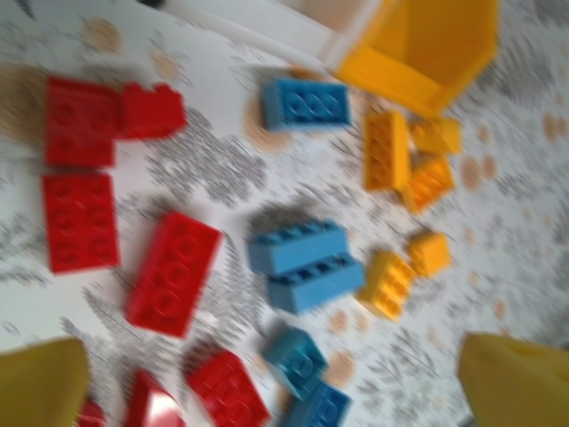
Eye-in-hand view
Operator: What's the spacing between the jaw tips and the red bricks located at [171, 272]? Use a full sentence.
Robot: The gap from the gripper tips to the red bricks located at [171, 272] is around 125 mm.
